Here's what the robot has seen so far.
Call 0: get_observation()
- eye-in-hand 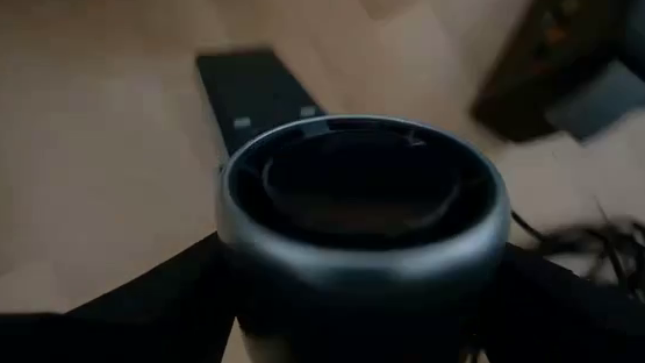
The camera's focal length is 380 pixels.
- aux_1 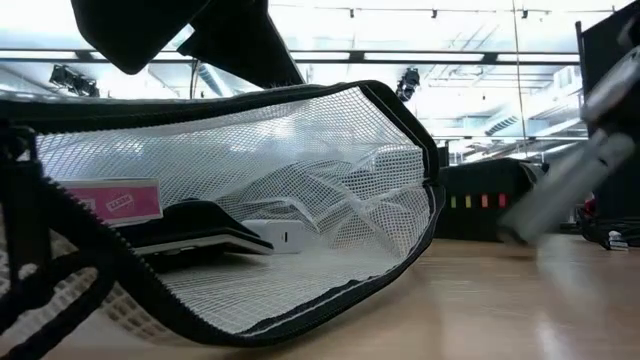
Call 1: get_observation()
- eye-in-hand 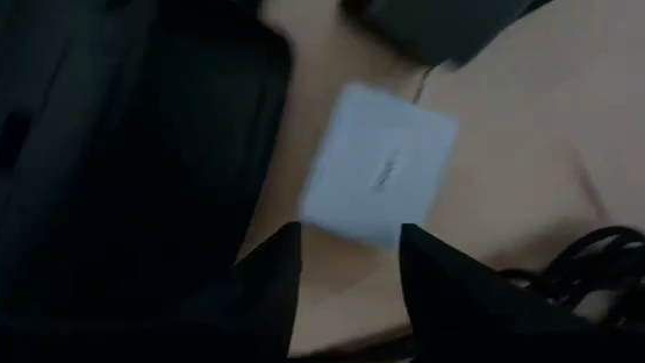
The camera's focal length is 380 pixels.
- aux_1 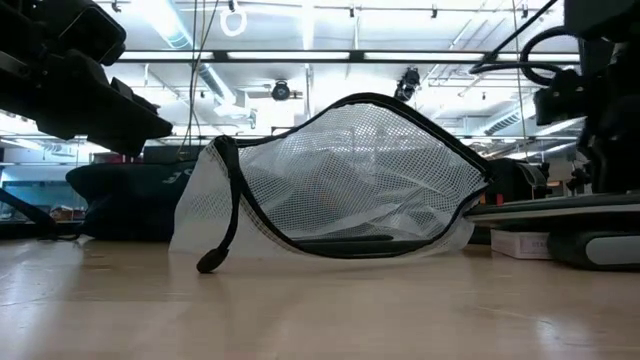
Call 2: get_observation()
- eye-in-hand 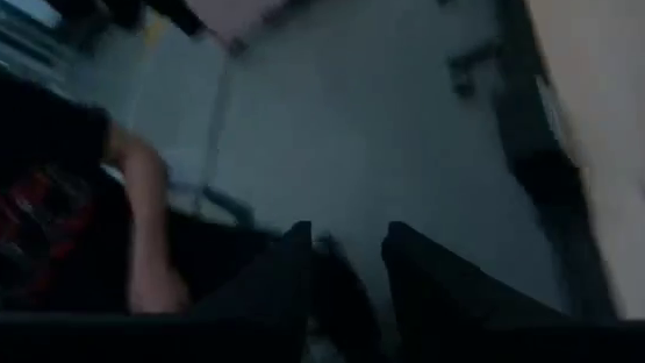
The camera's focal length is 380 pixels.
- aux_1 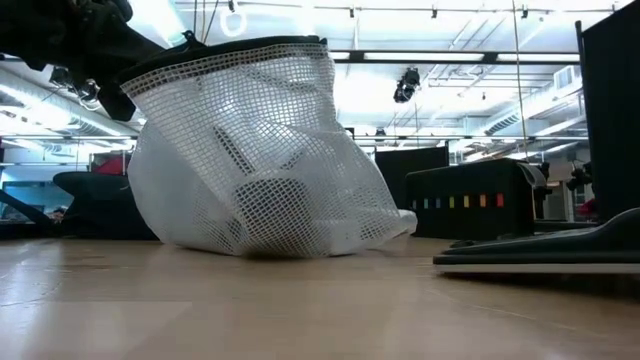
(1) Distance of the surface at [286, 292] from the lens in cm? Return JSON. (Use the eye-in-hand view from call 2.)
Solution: {"answer_cm": 6.6}
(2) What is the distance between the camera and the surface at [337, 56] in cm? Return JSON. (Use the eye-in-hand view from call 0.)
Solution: {"answer_cm": 22.1}
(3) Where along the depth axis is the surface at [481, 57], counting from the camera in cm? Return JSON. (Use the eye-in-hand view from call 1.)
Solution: {"answer_cm": 14.5}
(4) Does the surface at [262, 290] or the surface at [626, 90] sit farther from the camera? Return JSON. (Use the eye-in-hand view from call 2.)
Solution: {"answer": "surface at [626, 90]"}
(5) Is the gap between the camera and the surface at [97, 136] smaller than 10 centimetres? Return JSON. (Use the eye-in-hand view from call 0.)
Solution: {"answer": false}
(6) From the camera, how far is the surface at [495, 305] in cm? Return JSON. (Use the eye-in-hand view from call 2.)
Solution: {"answer_cm": 6.1}
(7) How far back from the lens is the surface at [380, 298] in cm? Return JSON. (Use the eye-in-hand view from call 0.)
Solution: {"answer_cm": 6.3}
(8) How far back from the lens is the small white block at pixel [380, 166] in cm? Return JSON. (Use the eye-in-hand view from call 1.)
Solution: {"answer_cm": 14.1}
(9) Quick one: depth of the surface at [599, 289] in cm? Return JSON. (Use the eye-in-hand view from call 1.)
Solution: {"answer_cm": 14.9}
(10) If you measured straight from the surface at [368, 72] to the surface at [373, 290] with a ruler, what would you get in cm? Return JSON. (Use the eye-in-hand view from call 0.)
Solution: {"answer_cm": 18.2}
